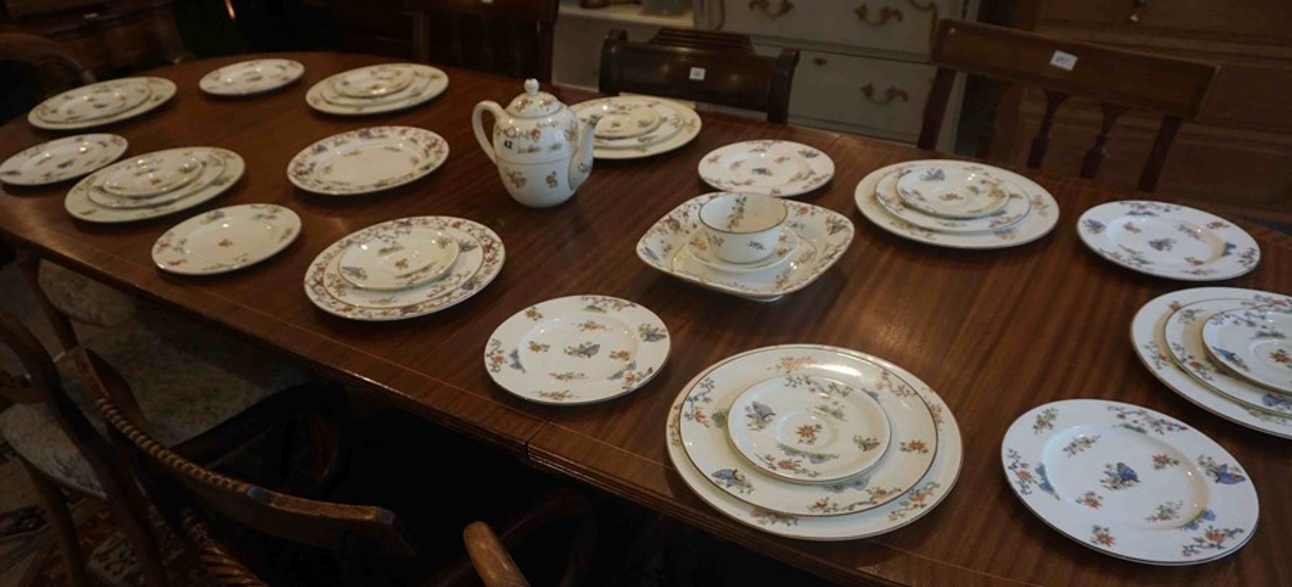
Looking at this photo, what's the depth of the small bowl (meters)? Answer in a sentence.
=> It's about 1.167 m away.
Do you think the teapot or pixel column 530, row 393 is closer to the camera? Answer in a sentence.
=> Pixel column 530, row 393 is closest.
Am I right that the large serving platter at column 831, row 523 is closer to the camera than the wooden chair at column 1065, row 82, or not? Answer yes or no.
=> Yes
Find the distance between the stack of plates at column 816, row 442 and the camera. (Unit: meters) Answer in a sentence.
=> The stack of plates at column 816, row 442 sits about 0.891 m away.
Which one is deeper in the image, pixel column 961, row 349 or pixel column 1228, row 482? Tell me briefly.
=> Pixel column 961, row 349, by depth.
How far from the camera would you say the white dinner plate at column 1130, row 482 is (meters)? Tell me briefly.
=> Roughly 0.838 m from the viewpoint.
How far away does pixel column 768, row 243 sit from the point where this was shot (meters)? Tell me briefly.
=> Somewhere near 1.108 m.
